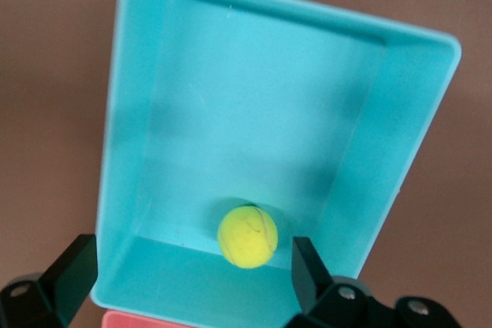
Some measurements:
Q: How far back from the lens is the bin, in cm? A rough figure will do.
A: 31 centimetres
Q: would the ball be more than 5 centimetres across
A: yes
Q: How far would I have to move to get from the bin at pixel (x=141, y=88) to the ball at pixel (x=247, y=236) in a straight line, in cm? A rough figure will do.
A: 18 centimetres
